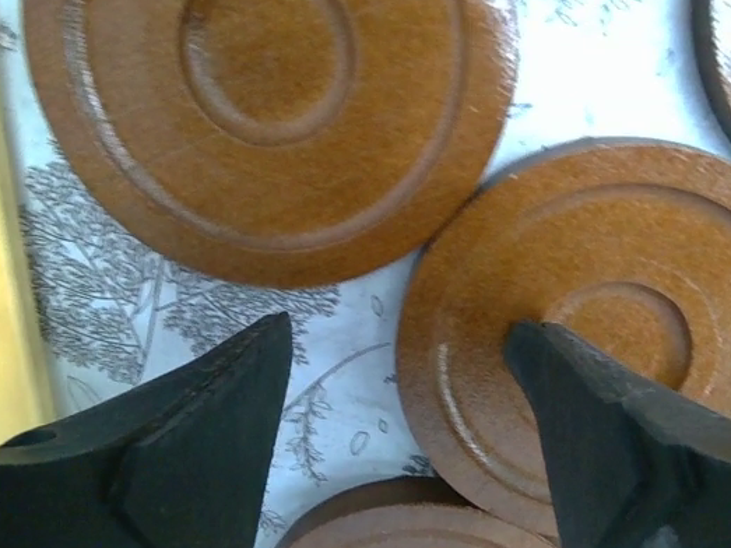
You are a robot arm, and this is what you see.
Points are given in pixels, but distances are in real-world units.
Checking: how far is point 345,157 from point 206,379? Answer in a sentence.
The Euclidean distance from point 345,157 to point 206,379 measures 61 millimetres.

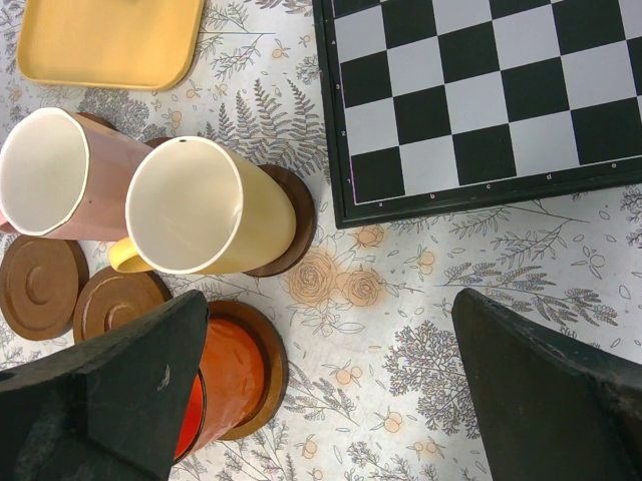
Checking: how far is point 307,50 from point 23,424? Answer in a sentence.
The Euclidean distance from point 307,50 to point 23,424 measures 344 millimetres.

